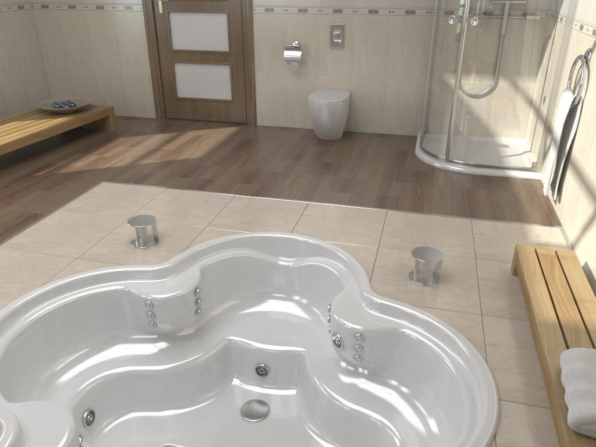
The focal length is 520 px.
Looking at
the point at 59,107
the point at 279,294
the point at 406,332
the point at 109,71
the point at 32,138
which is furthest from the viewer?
the point at 109,71

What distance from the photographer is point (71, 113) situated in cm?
455

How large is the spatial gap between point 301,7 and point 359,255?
8.82 feet

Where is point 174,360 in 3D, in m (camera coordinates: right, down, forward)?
(-0.61, 0.68, 2.55)

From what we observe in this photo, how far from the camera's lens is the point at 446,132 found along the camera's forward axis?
3821 mm

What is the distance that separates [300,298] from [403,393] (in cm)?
84

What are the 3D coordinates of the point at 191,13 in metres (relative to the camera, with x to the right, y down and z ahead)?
(-0.97, -1.93, 4.73)

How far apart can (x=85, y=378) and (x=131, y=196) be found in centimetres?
134

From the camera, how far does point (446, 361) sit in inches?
80.6

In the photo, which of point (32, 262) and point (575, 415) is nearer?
point (575, 415)

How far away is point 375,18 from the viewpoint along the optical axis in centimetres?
434

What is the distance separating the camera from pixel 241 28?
466 cm

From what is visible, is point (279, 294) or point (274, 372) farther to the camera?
point (279, 294)

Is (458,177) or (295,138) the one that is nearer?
(458,177)

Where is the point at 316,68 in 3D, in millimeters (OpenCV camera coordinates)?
(170, -1387, 4634)

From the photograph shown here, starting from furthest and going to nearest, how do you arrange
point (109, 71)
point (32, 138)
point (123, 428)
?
1. point (109, 71)
2. point (32, 138)
3. point (123, 428)

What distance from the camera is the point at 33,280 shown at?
2.48 meters

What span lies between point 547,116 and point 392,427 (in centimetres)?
246

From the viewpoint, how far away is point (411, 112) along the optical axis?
181 inches

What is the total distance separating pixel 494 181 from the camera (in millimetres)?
3653

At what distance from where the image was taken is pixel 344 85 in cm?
463

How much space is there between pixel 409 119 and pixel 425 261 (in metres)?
2.53

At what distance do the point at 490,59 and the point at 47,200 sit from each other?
3070 mm
